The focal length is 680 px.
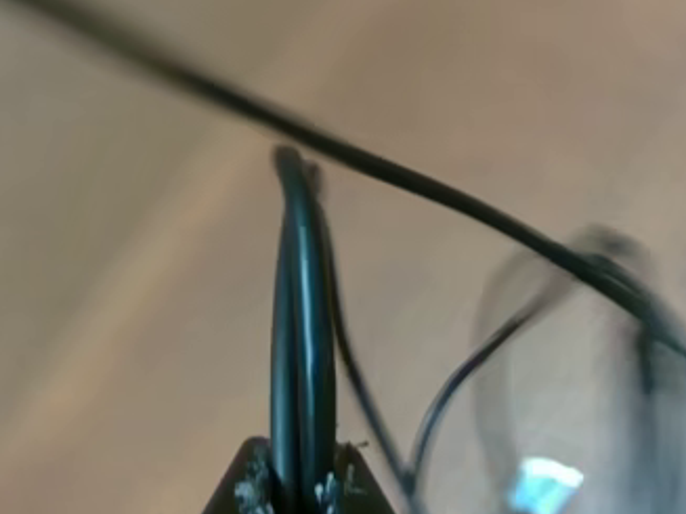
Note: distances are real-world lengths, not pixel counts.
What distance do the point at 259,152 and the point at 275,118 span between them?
0.099ft

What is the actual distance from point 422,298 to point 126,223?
288mm

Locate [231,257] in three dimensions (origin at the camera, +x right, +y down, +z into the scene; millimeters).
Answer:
(-75, 0, 460)

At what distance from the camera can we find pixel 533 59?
0.406 m

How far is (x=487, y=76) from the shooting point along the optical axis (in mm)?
418

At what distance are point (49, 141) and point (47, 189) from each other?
39mm

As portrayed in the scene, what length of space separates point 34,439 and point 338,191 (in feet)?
0.911

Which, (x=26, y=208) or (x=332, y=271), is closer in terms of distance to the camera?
(x=332, y=271)

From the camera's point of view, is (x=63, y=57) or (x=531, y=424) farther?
(x=63, y=57)

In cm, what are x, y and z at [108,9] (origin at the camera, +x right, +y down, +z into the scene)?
(-18.6, -19.6, 52.6)

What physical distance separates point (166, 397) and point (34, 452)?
12.1cm

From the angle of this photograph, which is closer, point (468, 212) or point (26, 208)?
point (468, 212)

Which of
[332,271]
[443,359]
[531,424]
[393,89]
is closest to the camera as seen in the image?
[531,424]

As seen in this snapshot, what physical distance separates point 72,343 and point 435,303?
295 millimetres

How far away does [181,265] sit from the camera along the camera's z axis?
0.483 meters

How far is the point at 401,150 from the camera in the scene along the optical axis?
42.7 centimetres

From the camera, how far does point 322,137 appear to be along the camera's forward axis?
471mm

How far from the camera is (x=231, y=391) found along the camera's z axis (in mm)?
403

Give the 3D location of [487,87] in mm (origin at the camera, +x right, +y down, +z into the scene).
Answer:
(87, -103, 414)

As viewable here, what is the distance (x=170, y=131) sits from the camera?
1.899ft

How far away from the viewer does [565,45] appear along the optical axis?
0.399 meters

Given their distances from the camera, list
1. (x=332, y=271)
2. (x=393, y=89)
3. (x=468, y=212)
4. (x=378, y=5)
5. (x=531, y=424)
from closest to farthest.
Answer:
(x=531, y=424) < (x=468, y=212) < (x=332, y=271) < (x=393, y=89) < (x=378, y=5)

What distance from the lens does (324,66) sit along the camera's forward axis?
51.0cm
